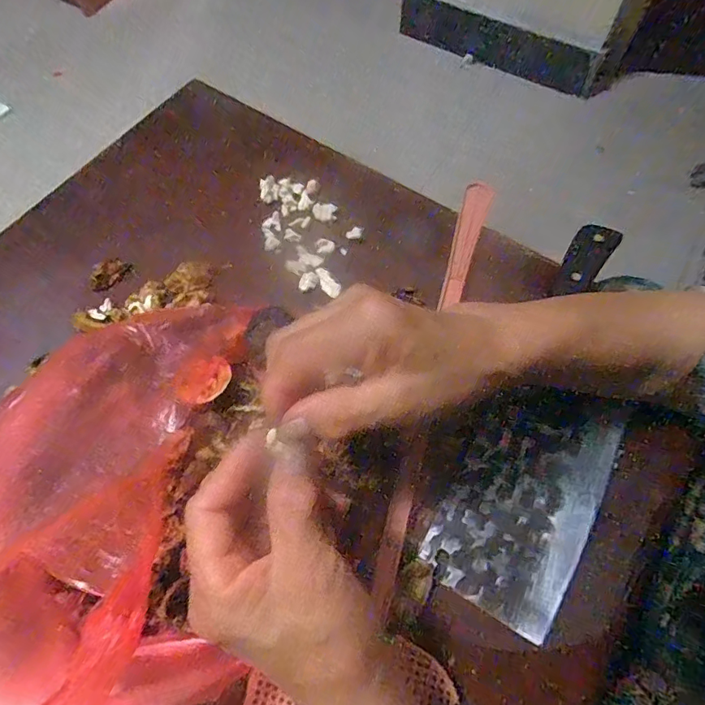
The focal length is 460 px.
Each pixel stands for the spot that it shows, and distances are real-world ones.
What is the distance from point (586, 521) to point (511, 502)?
4.8cm

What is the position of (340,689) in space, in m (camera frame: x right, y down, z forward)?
(-0.005, 0.137, 0.188)

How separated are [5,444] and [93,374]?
0.060 metres

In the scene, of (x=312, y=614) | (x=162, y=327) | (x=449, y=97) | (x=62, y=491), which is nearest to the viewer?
(x=312, y=614)

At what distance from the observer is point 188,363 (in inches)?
12.64

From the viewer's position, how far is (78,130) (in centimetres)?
112.1

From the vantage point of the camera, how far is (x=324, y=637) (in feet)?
0.615

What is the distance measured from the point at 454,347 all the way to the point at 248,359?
0.169 m

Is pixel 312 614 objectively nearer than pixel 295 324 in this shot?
Yes

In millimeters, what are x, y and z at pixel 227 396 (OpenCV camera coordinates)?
(-84, 30, 310)

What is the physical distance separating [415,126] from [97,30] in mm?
877

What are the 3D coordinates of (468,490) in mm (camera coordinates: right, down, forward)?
(80, 95, 319)

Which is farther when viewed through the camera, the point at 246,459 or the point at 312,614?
the point at 246,459

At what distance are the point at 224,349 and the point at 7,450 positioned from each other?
13.7 cm

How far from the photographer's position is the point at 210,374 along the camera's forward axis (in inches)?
12.46

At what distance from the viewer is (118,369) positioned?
30.0 centimetres

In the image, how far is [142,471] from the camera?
26.4 centimetres

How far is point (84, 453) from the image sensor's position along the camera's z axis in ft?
0.859

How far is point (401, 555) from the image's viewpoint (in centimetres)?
30.1

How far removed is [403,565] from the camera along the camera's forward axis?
0.298 meters

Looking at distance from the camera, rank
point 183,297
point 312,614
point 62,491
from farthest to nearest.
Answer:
point 183,297 → point 62,491 → point 312,614

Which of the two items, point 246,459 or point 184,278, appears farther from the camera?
point 184,278

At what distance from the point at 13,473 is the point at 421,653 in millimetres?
245
